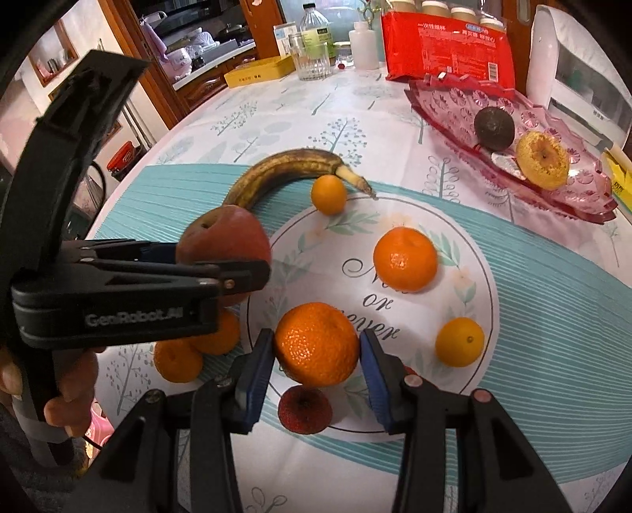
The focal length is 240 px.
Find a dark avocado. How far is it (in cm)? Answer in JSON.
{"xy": [494, 127], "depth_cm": 18.3}
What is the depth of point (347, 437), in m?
0.130
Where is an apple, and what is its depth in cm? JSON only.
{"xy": [227, 232], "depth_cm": 13.3}
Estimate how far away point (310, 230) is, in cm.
20.8
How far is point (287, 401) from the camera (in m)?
0.125
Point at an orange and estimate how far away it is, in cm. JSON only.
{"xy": [316, 344], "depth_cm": 10.0}
